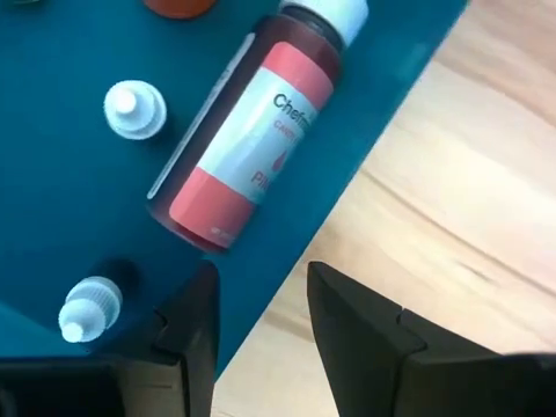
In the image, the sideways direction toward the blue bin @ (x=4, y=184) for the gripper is left.
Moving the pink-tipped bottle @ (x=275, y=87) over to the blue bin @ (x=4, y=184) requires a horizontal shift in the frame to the left.
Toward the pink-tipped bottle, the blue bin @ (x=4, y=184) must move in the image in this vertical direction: up.
